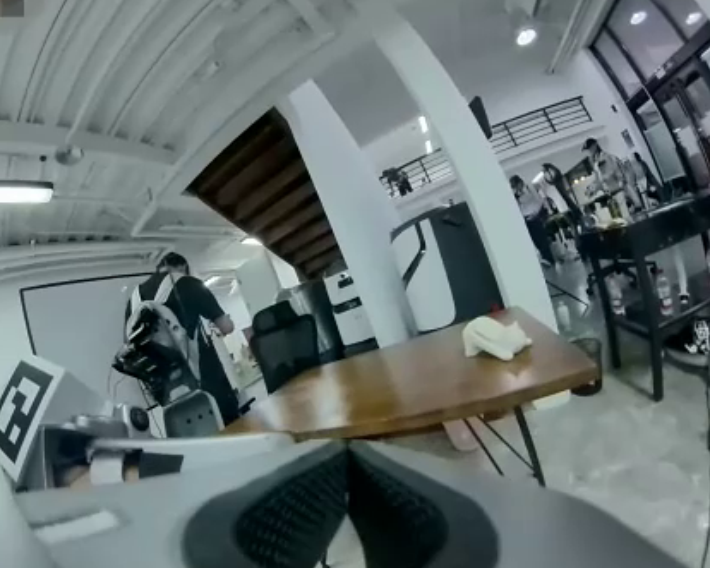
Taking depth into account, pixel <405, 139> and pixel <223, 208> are 5.7 meters apart.
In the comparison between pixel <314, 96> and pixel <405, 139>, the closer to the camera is pixel <314, 96>.
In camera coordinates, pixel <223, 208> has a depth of 2.8 meters.
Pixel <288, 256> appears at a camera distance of 3.6 meters.
